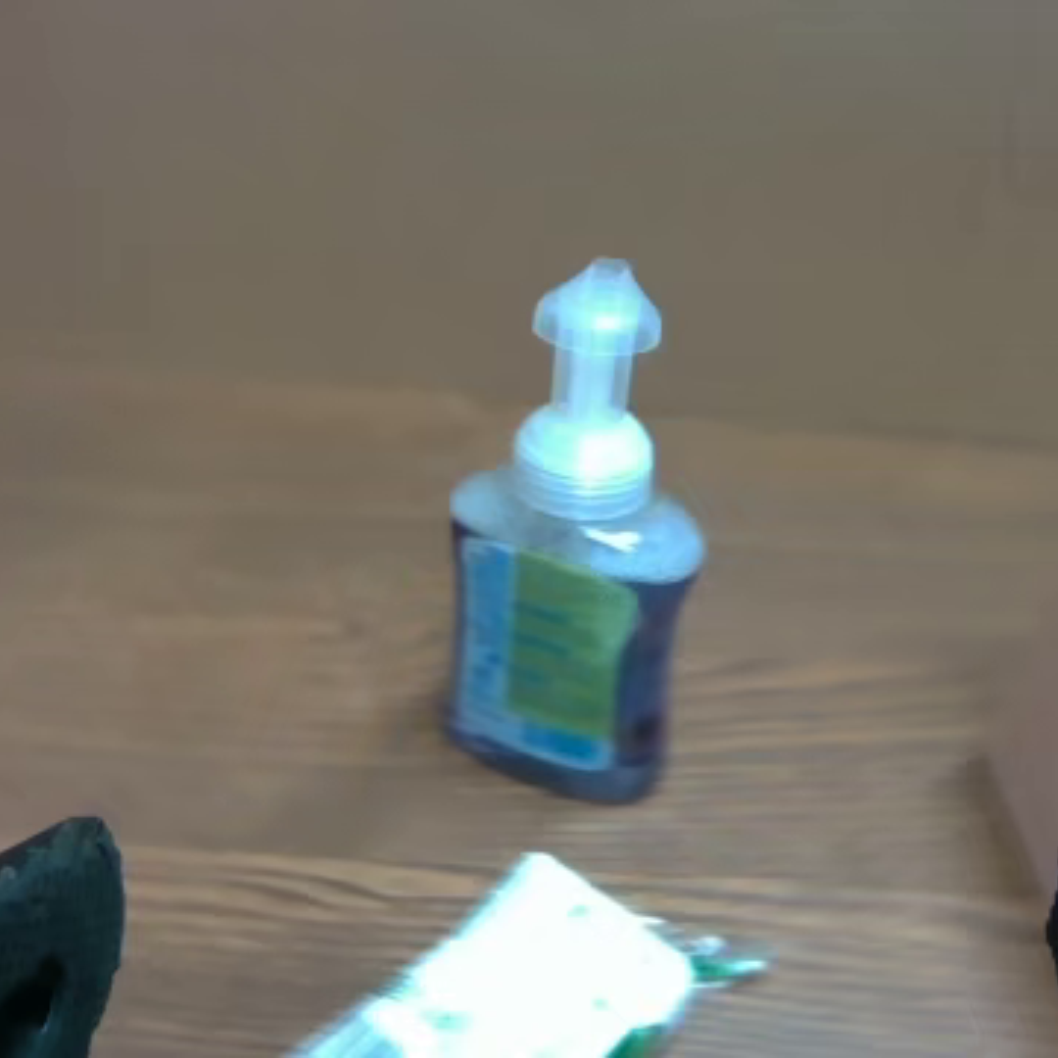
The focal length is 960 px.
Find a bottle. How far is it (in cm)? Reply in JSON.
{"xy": [574, 542], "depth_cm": 28.1}
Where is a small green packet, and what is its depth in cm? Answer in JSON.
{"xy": [562, 980], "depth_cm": 23.5}
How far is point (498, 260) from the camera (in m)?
0.570
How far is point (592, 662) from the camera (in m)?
0.296
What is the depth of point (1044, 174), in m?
0.547
